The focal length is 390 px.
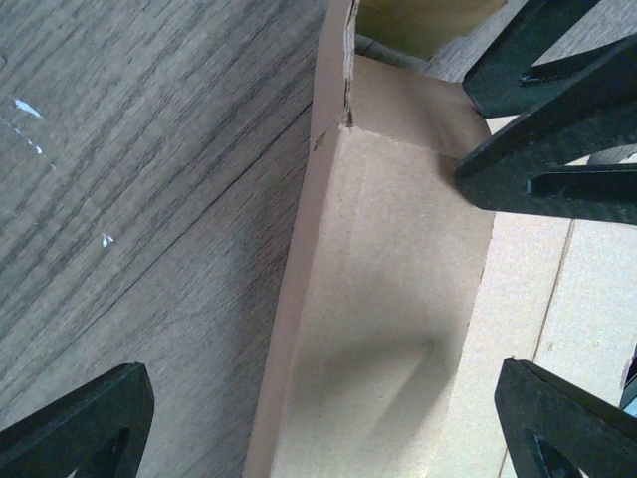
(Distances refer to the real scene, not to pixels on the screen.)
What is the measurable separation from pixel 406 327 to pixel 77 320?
0.516 ft

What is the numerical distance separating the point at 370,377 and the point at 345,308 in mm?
21

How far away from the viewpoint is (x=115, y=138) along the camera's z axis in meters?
0.170

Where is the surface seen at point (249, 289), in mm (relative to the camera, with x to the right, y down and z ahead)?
(-35, 22, 187)

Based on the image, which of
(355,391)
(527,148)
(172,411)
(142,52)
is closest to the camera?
(527,148)

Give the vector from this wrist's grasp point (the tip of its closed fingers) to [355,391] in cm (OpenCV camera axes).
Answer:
(0.8, 0.4, 0.6)

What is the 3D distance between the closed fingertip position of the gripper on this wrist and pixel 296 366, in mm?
8

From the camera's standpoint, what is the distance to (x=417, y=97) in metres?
0.112

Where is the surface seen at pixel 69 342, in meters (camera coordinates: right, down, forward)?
(-0.119, 0.047, 0.181)

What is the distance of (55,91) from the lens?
0.540 ft

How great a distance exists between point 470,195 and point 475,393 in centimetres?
14.9

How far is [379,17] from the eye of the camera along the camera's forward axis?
0.145 m

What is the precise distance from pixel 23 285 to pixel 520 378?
20.0 cm

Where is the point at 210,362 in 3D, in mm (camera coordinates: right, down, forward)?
(-55, 59, 190)

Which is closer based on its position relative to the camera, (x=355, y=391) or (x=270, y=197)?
(x=355, y=391)

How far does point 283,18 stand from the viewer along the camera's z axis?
0.171 metres

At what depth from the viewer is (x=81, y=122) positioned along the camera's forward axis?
0.550 feet

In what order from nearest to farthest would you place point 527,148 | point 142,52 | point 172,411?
point 527,148 → point 142,52 → point 172,411

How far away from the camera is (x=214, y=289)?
0.185 m

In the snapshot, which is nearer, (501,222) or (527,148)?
(527,148)

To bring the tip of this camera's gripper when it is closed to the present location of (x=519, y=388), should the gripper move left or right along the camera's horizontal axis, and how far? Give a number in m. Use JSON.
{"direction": "right", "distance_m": 0.042}

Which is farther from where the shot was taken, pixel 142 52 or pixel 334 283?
pixel 142 52

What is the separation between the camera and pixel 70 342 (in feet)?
0.593

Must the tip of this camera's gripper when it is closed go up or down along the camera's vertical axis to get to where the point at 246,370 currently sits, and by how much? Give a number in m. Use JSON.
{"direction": "down", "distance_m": 0.029}

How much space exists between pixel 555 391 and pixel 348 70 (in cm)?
8.4

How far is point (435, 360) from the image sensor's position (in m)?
0.107

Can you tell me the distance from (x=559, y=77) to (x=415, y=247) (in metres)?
0.061
